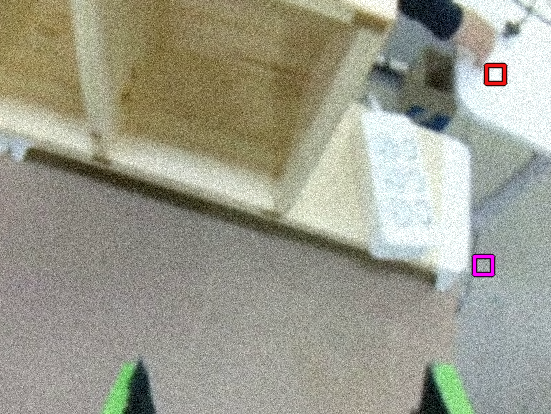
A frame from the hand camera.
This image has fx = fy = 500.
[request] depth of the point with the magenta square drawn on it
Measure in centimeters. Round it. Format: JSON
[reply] {"answer_cm": 175}
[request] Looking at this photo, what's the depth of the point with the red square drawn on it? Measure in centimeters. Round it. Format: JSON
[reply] {"answer_cm": 85}
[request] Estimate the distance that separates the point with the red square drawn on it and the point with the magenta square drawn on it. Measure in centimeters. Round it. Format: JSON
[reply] {"answer_cm": 108}
